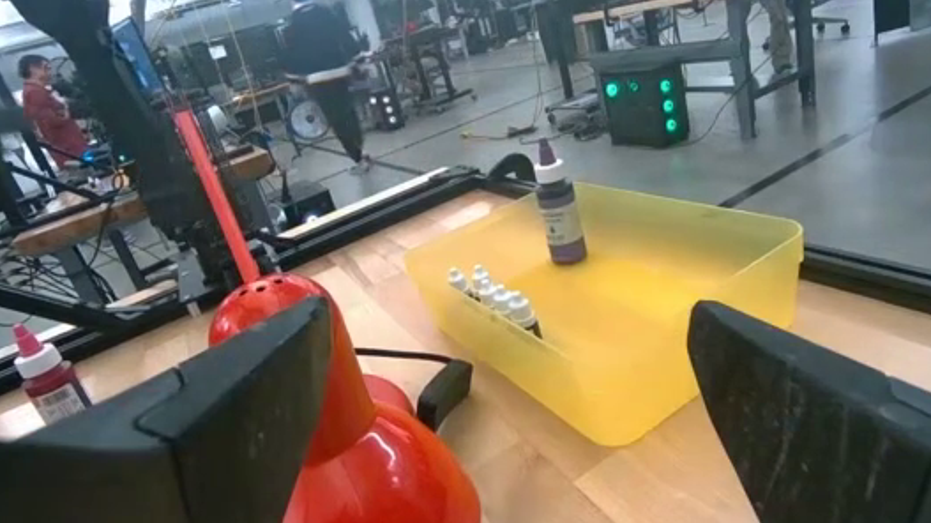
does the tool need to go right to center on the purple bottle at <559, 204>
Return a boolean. true
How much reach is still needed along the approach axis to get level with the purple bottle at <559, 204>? ~40.2cm
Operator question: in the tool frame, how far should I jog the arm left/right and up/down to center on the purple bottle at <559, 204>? 7.8cm to the right / 9.4cm down
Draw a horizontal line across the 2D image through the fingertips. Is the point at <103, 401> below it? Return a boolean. true
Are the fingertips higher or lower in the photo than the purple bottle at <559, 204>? lower
